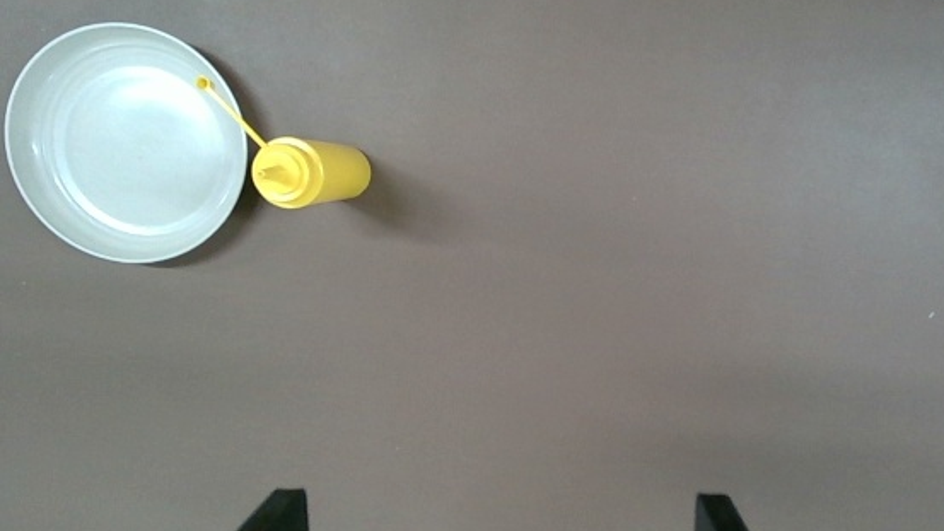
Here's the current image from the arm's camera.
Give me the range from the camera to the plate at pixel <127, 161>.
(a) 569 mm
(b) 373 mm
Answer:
(a)
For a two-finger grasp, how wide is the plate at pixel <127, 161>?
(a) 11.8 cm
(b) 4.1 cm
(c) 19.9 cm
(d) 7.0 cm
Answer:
(c)
